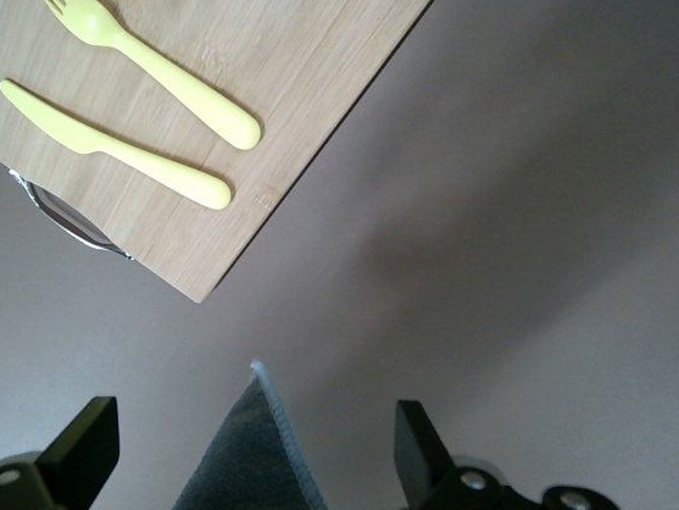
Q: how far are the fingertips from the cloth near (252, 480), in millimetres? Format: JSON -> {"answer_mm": 24}
